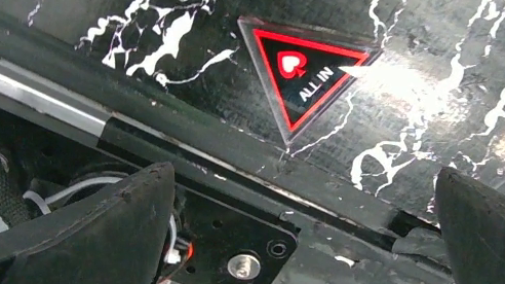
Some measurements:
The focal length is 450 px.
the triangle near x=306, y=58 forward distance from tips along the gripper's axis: 8 cm.
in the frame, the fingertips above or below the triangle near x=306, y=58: Below.
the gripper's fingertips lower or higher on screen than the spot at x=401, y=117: Lower.
